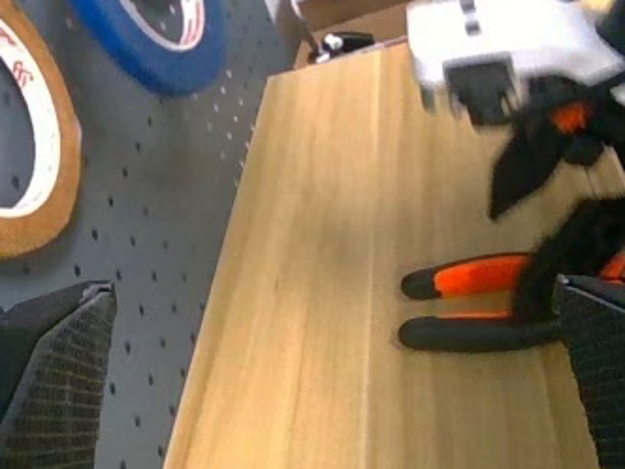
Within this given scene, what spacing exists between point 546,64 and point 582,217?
0.089 m

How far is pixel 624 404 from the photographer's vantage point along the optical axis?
0.292 feet

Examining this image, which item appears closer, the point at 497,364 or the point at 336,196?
the point at 497,364

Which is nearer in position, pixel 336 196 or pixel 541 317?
pixel 541 317

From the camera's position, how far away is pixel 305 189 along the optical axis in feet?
1.619

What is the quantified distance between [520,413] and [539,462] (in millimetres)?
25

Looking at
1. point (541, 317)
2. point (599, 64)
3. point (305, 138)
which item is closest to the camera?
point (599, 64)

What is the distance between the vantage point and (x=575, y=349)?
0.342ft

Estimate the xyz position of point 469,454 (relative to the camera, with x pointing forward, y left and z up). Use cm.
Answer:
(32.0, -6.7, -9.4)

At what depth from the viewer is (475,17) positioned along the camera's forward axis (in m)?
0.273

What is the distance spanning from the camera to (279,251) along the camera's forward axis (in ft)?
1.479

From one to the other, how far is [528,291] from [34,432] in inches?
11.61

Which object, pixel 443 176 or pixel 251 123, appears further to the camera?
pixel 251 123

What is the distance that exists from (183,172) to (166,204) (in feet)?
0.137

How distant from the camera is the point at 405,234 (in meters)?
0.432

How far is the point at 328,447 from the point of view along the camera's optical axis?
0.342 meters

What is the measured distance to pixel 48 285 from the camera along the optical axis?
12.40 inches

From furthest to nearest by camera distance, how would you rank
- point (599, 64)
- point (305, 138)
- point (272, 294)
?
1. point (305, 138)
2. point (272, 294)
3. point (599, 64)

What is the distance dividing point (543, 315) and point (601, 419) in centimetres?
25.1

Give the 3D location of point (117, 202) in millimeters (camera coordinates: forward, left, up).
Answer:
(375, 99, 16)

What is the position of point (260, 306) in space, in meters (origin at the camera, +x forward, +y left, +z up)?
(0.420, 0.029, -0.041)

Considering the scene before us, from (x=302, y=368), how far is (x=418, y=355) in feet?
0.196

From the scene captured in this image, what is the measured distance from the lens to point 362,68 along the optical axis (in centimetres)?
59.1
